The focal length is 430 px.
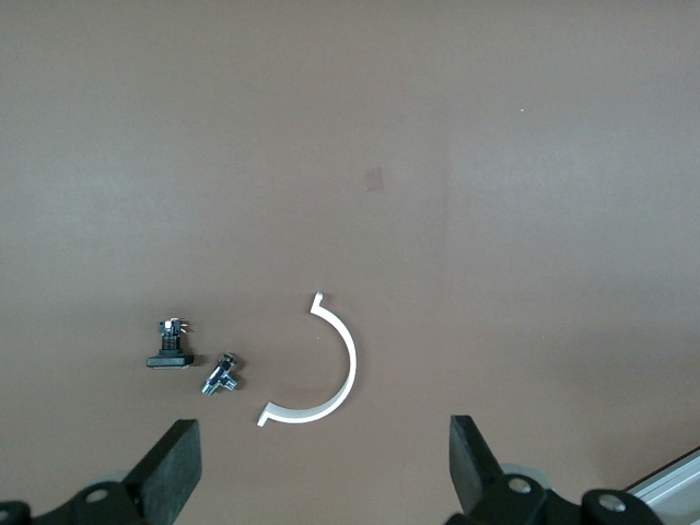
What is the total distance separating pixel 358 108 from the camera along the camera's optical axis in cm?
54.3

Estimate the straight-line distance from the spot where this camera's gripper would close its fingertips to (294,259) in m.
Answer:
0.405

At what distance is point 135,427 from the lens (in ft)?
1.873

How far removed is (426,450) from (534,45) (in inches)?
21.79

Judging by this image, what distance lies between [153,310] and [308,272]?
0.212 meters

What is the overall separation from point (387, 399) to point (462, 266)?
205 millimetres

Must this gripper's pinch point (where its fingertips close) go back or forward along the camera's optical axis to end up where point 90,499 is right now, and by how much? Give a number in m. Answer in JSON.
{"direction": "back", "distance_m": 0.063}

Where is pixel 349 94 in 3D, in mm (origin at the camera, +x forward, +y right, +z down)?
(541, -5, -221)

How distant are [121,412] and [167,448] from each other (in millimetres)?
532

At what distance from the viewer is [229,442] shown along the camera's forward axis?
0.575 metres

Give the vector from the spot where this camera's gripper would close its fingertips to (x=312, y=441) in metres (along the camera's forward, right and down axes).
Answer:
(0.412, -0.046, 0.175)

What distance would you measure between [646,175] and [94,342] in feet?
2.513

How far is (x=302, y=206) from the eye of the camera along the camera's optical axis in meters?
0.552

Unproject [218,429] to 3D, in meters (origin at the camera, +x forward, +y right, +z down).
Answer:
(0.573, -0.184, 0.220)

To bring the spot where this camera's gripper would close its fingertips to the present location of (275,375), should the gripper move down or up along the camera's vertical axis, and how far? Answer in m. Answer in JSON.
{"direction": "down", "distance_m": 0.083}

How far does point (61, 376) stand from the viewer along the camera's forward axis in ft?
1.852

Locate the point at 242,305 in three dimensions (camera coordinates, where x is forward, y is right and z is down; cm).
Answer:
(56.1, -14.7, 5.1)

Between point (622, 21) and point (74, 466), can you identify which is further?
point (74, 466)

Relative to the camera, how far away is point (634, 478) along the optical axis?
58.6 centimetres

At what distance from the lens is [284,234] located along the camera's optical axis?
0.554 metres

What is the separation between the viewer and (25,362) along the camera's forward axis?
1.845 feet

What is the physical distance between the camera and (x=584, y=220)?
0.558m

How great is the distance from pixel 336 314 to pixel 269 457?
0.718 feet
